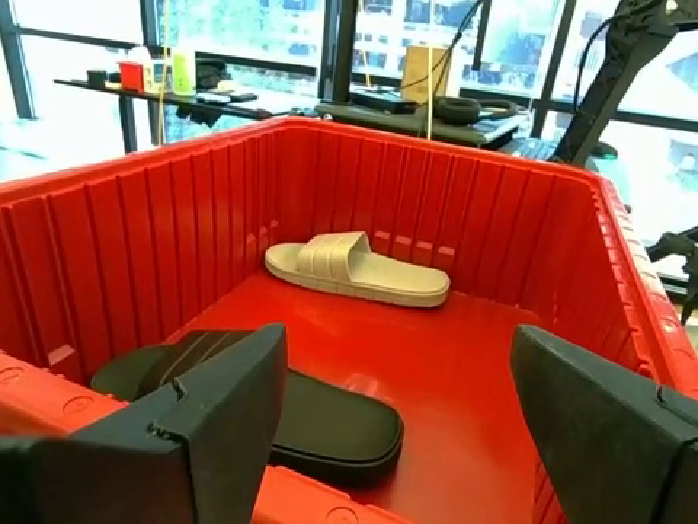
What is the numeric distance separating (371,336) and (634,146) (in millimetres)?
3268

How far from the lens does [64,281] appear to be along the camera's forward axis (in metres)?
0.352

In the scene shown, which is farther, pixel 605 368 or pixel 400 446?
pixel 400 446

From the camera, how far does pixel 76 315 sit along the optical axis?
0.369 m

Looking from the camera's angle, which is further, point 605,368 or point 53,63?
point 53,63

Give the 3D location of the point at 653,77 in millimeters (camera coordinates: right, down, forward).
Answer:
(1920, -1159, 2915)

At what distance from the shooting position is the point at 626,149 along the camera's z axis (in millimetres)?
3098

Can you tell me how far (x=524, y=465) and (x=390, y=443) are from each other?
12.5 cm

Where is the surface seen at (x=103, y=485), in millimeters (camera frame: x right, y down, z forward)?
(-22, 20, 42)

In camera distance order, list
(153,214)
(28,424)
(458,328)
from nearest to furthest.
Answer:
1. (28,424)
2. (153,214)
3. (458,328)

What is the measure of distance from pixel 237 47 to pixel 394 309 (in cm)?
363.1

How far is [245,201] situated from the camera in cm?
57.9

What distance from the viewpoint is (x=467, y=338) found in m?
0.557

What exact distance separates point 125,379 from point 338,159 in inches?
15.67

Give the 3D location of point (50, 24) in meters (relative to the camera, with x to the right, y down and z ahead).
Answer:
(-2.657, -2.114, 4.218)

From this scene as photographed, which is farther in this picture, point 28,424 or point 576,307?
point 576,307

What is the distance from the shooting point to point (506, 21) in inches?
120.99

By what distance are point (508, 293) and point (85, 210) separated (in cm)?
50.7

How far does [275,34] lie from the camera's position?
138.91 inches

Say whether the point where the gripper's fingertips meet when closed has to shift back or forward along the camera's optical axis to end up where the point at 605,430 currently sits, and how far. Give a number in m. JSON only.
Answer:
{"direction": "back", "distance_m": 0.037}

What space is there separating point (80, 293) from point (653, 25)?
2.305ft

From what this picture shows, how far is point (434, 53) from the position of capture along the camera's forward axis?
1.237m

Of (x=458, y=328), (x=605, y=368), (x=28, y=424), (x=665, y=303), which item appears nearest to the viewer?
(x=605, y=368)

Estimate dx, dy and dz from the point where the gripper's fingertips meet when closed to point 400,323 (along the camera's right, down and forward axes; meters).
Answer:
(0.051, 0.055, 0.462)

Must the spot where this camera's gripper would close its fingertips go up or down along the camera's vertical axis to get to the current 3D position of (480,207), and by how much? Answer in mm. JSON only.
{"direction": "up", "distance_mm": 91}

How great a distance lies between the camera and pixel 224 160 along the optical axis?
0.518 meters

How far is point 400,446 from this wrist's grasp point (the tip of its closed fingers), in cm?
29.4
